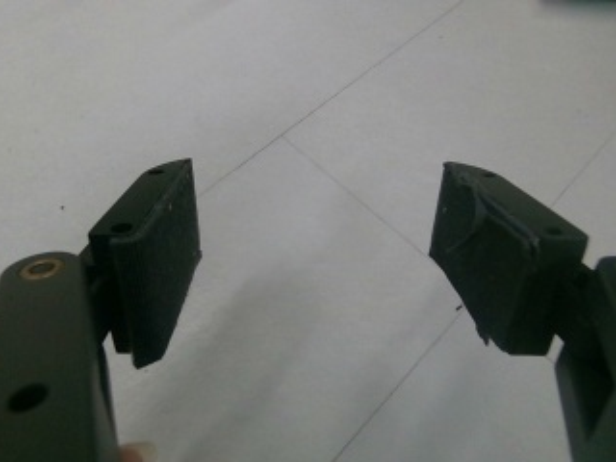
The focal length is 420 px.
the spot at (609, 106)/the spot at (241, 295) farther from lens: the spot at (609, 106)
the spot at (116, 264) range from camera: 8 centimetres
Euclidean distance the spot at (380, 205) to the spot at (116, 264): 10 centimetres
